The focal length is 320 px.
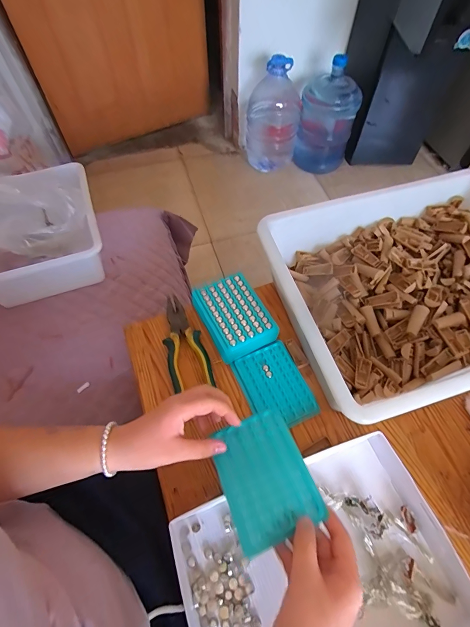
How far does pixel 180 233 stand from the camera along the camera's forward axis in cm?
96.2

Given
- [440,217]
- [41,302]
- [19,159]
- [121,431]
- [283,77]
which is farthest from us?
[283,77]

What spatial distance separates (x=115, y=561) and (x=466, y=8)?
1.936 metres

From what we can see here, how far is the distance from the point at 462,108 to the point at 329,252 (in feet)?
4.800

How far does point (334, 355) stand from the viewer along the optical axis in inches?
18.06

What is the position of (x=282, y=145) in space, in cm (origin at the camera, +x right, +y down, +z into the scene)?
(22.8, -80.2, 153.4)

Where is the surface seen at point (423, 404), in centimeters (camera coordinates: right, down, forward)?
(21.5, 10.4, 36.8)

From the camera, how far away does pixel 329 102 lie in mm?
1415

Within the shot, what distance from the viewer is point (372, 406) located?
0.373 metres

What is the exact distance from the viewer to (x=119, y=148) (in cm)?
172.7

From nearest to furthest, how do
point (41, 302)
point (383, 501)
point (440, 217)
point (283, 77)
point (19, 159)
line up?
1. point (383, 501)
2. point (440, 217)
3. point (41, 302)
4. point (19, 159)
5. point (283, 77)

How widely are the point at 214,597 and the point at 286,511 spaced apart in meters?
0.149

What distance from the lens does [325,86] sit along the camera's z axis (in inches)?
56.26

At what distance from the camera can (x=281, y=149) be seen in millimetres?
1553

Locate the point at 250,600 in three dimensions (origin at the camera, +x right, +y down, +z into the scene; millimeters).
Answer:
(18, 329, 370)

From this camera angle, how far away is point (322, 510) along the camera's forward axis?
32.2 centimetres

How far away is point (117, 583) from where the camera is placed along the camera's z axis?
375mm

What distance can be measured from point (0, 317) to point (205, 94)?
2.105 m

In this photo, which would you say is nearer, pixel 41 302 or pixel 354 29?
pixel 41 302

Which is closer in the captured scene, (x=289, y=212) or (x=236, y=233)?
(x=289, y=212)

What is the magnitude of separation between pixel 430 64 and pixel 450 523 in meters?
1.679

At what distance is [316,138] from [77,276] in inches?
53.73

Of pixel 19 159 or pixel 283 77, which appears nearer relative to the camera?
pixel 19 159
